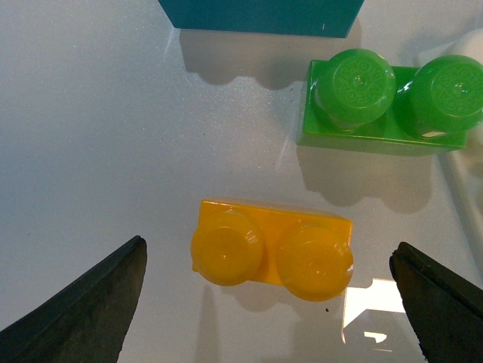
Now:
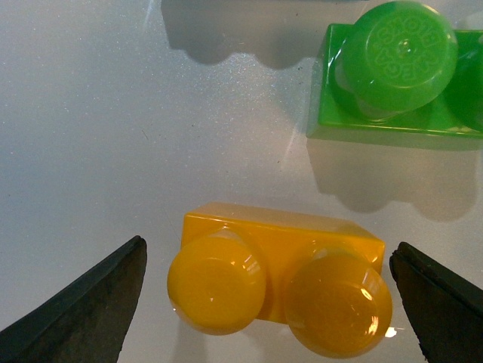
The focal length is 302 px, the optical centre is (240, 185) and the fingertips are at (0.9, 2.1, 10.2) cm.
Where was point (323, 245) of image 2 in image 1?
[307, 223]
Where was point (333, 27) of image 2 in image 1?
[313, 62]
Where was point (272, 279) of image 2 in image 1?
[267, 248]
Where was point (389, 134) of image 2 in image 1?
[356, 141]
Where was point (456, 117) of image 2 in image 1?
[403, 130]
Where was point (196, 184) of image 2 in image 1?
[206, 182]
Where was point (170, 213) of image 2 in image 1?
[184, 206]
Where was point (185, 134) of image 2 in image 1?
[197, 141]
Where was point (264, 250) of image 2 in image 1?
[261, 228]
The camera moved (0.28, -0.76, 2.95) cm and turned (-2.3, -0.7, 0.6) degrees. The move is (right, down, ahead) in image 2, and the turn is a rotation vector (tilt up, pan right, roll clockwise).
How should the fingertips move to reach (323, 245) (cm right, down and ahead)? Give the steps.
Same point in image 1: (307, 223)
Lens distortion: small
Without the rotation = (307, 223) rotated by (2.3, 0.7, -0.6) degrees = (311, 210)
Parallax in y = 210 - 245 = -35 px
Pixels from centre = 210 - 185 = 25 px
Depth = (focal length · move down - pixels from centre · move ahead) / parallax = (302 · (-0.76) - 25 · 2.95) / (-35) = (-229.52 - 73.75) / (-35) = -303.27 / (-35) = 8.7 cm
Right of the camera = (x - centre x) · depth / focal length = (323 - 240) · 8.7 / 302 = 2.4 cm
Down from the camera = (y - centre y) · depth / focal length = (245 - 185) · 8.7 / 302 = 1.7 cm
From the fingertips = (right, down, depth) - fingertips = (2.4, 1.7, 8.7) - (0.9, 2.1, 10.2) = (1.5, -0.4, -1.5) cm
Between the fingers? maybe
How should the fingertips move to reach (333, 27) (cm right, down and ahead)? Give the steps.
Same point in image 1: (313, 62)
Lens distortion: small
Without the rotation = (313, 62) rotated by (2.3, 0.7, -0.6) degrees = (317, 46)
Parallax in y = 46 - 27 = 19 px
Pixels from centre = 46 - 185 = -139 px
Depth = (focal length · move down - pixels from centre · move ahead) / parallax = (302 · (-0.76) - (-139) · 2.95) / 19 = (-229.52 - (-410.05)) / 19 = 180.53 / 19 = 9.5 cm
Right of the camera = (x - centre x) · depth / focal length = (333 - 240) · 9.5 / 302 = 2.9 cm
Down from the camera = (y - centre y) · depth / focal length = (27 - 185) · 9.5 / 302 = -5.0 cm
From the fingertips = (right, down, depth) - fingertips = (2.9, -5.0, 9.5) - (0.9, 2.1, 10.2) = (2.0, -7.1, -0.7) cm
Between the fingers? no
